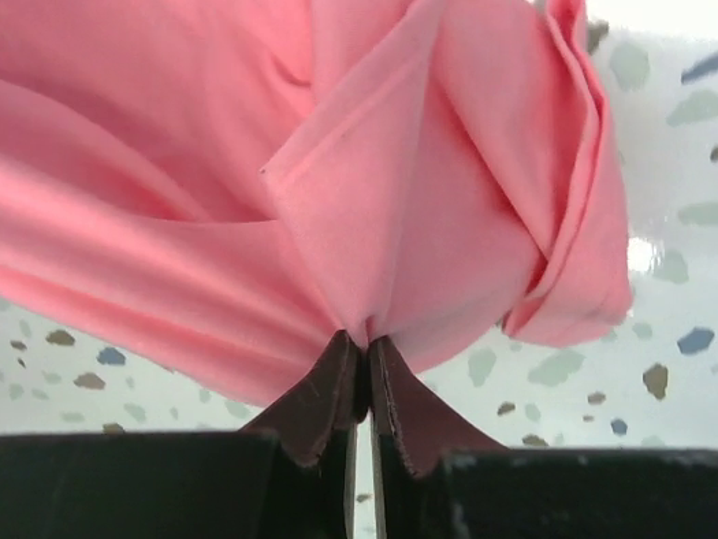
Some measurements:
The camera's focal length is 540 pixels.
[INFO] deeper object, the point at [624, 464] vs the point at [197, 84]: point at [197, 84]
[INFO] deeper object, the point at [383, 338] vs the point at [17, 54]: point at [17, 54]
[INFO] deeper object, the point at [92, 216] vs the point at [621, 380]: point at [621, 380]
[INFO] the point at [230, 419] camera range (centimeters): 31
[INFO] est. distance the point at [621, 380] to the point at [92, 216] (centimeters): 24
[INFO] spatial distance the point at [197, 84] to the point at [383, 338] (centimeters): 15
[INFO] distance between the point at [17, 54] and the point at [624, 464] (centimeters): 27
